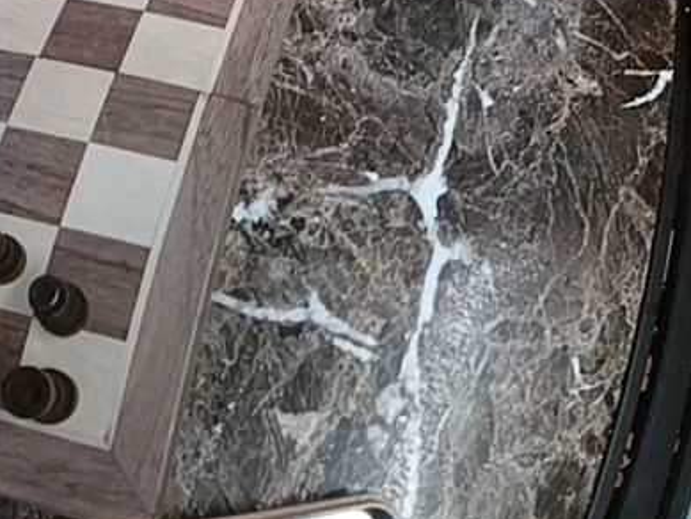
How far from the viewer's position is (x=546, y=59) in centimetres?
28.0

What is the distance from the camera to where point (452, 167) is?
0.247 m

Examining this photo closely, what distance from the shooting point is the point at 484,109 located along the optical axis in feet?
0.853

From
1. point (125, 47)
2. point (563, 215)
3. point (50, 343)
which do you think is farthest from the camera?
point (563, 215)

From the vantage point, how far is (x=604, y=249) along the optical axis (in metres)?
0.257

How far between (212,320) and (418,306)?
0.076 m

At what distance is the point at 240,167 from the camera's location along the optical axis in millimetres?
197

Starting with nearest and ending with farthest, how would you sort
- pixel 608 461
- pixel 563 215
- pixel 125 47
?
1. pixel 125 47
2. pixel 608 461
3. pixel 563 215

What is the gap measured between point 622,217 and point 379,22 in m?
0.142

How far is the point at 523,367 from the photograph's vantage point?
0.231 meters

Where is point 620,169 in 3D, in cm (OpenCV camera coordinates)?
(13.3, -4.5, 27.3)

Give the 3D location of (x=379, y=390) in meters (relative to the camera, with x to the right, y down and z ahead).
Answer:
(0.012, 0.046, 0.214)

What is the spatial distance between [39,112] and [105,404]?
0.327 feet

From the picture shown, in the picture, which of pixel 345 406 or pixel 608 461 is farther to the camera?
pixel 608 461

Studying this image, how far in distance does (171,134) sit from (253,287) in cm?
6.0

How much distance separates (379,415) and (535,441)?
0.217 ft

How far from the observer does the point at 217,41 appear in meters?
0.206

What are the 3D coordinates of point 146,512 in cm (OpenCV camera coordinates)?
(-5.8, 7.3, 16.1)

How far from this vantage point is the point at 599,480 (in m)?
0.227

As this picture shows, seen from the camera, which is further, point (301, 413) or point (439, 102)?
point (439, 102)

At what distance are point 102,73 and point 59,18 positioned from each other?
0.031 metres

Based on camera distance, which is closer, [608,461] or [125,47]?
[125,47]

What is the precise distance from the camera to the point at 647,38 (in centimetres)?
30.9
